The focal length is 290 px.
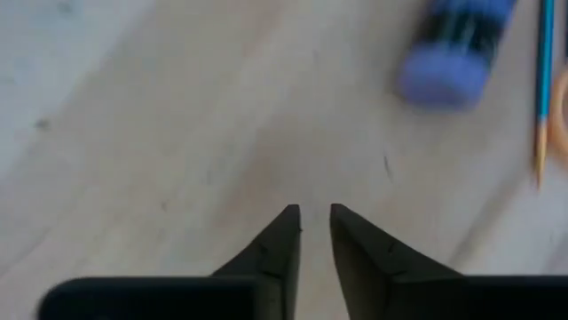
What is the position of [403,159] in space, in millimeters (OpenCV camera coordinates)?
(59, -2, 145)

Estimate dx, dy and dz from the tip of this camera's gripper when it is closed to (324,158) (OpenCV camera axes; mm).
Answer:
(8, -21, 29)

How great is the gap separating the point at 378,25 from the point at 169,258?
0.148m

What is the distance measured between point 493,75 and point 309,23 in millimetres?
102

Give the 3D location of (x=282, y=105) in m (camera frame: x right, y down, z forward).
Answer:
(-0.002, -0.027, 0.135)

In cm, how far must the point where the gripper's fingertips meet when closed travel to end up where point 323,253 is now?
4.1

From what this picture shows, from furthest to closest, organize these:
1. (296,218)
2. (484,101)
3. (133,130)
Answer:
(484,101) → (133,130) → (296,218)

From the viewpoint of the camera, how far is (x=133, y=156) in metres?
0.126

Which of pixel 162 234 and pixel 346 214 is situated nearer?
pixel 346 214

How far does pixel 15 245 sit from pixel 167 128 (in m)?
0.080

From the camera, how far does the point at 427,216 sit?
0.484 feet

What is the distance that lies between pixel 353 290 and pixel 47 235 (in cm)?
12.8

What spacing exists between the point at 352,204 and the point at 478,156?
74mm

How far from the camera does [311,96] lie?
0.137 m

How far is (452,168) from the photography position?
0.488 feet

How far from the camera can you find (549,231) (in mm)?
159

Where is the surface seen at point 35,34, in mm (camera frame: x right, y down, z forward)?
(-105, -53, 119)

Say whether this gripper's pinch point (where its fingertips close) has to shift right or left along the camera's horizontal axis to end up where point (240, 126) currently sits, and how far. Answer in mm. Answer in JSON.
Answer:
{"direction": "left", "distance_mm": 31}

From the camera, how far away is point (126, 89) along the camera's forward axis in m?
0.124

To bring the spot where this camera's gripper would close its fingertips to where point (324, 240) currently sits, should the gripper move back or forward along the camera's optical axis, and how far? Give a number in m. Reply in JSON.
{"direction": "forward", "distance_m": 0.030}

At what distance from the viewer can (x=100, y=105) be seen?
12.3 cm

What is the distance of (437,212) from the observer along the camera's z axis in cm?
14.8

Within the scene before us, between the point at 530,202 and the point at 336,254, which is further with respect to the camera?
the point at 530,202

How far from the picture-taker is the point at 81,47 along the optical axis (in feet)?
0.398

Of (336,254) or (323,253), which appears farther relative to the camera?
(323,253)

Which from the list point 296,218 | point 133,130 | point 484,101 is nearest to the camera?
point 296,218
